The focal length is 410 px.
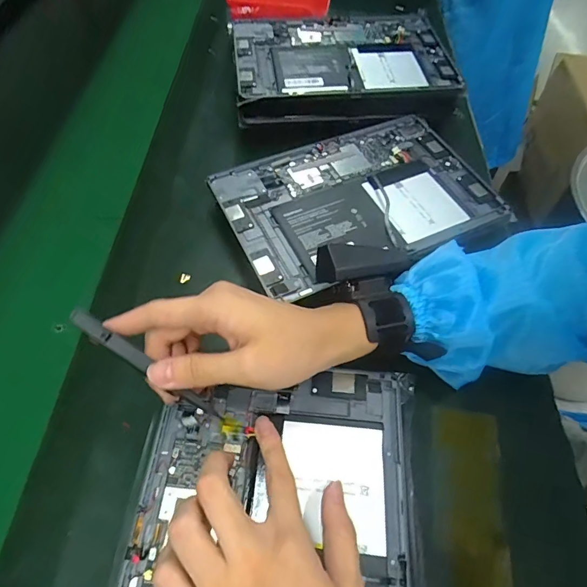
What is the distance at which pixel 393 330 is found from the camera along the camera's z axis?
286 mm

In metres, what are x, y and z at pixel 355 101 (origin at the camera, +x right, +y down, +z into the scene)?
(0.070, -0.217, 0.464)

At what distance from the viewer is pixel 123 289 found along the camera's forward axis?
37.8 centimetres

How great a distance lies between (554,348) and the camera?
0.313 meters

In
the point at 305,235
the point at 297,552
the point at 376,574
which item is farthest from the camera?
the point at 305,235

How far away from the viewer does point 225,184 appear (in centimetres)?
40.9

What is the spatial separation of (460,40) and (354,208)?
2.159 feet

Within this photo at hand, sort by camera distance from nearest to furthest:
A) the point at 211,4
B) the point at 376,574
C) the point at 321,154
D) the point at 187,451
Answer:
the point at 376,574 < the point at 187,451 < the point at 321,154 < the point at 211,4

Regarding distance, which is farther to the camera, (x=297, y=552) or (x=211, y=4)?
(x=211, y=4)

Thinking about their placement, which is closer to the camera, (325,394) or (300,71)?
(325,394)

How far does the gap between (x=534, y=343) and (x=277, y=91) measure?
36.5cm

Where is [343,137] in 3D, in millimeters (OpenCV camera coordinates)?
(55, -173, 455)

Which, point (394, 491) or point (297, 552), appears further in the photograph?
point (394, 491)

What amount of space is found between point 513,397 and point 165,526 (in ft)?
0.893

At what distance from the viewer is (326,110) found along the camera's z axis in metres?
0.467

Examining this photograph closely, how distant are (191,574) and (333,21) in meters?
0.622

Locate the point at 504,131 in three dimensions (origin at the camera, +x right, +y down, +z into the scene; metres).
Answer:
(0.481, -0.370, 0.944)

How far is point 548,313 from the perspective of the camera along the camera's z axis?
30.3cm

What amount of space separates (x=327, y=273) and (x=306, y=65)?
1.024 ft

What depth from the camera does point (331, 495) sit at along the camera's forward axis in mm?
255

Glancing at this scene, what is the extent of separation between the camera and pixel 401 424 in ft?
0.953

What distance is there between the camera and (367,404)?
300 millimetres

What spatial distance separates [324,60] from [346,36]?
0.236 ft
